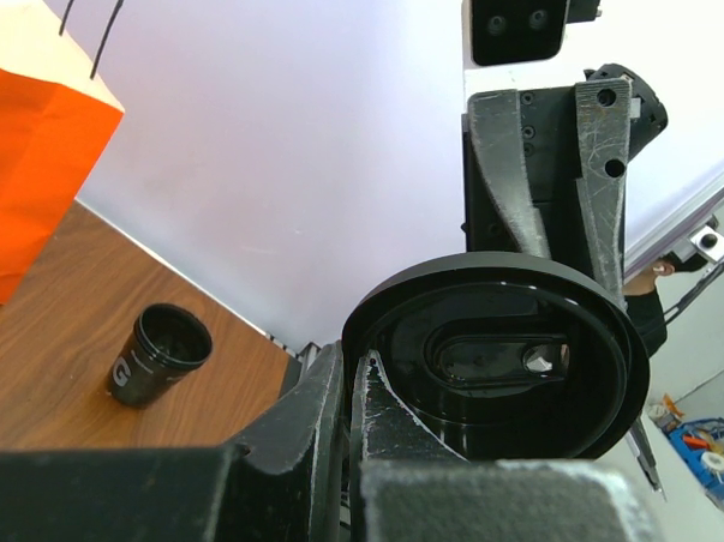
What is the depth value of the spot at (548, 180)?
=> 0.214 metres from the camera.
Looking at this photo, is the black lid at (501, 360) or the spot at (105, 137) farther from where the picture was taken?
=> The more distant is the spot at (105, 137).
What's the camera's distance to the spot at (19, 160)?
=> I'd estimate 0.420 metres.
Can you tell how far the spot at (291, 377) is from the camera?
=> About 0.805 metres from the camera.
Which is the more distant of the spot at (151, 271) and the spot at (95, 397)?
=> Probably the spot at (151, 271).
